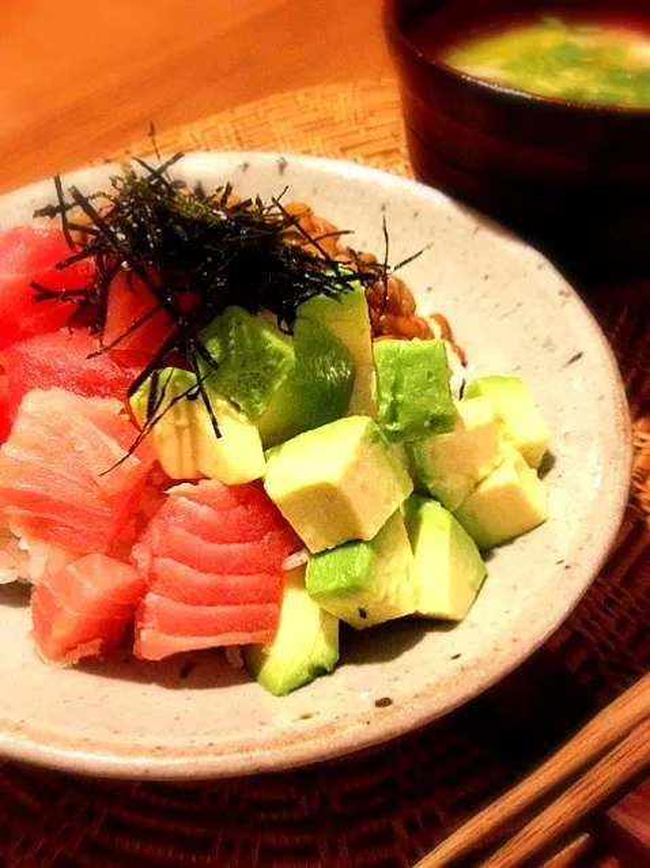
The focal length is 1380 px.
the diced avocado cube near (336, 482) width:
1.1 inches
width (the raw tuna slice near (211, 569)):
1.2 inches
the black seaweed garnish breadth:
3.1 inches
